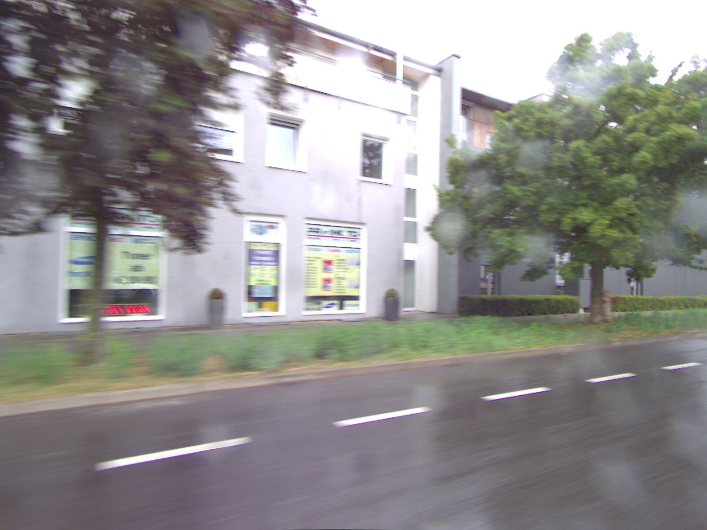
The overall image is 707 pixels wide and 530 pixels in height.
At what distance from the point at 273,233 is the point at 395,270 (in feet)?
15.1

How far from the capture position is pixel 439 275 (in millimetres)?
17229

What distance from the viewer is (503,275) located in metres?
18.6

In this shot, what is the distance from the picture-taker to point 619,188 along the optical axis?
353 inches

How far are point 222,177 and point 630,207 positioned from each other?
26.8 ft

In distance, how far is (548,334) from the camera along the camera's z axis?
9611mm

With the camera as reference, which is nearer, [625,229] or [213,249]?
[625,229]

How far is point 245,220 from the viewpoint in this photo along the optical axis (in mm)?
12481

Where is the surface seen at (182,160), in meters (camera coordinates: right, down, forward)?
(-1.90, -1.10, 4.76)

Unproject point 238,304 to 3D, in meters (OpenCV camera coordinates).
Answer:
(-3.25, 1.08, 12.22)

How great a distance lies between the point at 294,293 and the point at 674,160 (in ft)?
32.4

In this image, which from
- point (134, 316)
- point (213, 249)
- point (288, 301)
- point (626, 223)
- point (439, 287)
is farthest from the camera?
point (439, 287)

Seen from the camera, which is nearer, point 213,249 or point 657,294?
point 213,249

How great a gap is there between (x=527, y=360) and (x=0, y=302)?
36.1 feet

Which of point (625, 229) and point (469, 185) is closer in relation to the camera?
point (625, 229)

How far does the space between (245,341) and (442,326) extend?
12.8 ft

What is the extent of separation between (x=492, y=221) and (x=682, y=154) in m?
4.11

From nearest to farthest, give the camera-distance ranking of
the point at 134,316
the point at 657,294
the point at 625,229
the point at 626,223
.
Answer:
the point at 625,229 → the point at 626,223 → the point at 134,316 → the point at 657,294

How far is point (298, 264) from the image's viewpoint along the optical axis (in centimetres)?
1314

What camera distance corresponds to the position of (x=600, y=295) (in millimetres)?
12174

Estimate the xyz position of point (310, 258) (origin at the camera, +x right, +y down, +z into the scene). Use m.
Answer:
(-1.36, -0.20, 13.69)

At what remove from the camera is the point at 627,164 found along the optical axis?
29.8ft

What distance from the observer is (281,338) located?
255 inches
